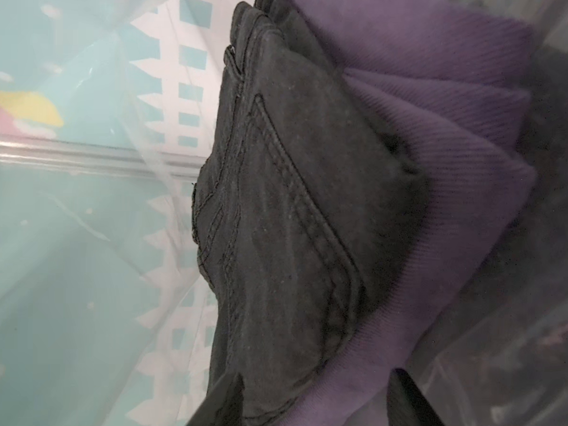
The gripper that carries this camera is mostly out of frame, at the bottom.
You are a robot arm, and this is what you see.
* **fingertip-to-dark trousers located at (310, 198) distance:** 5.7 cm
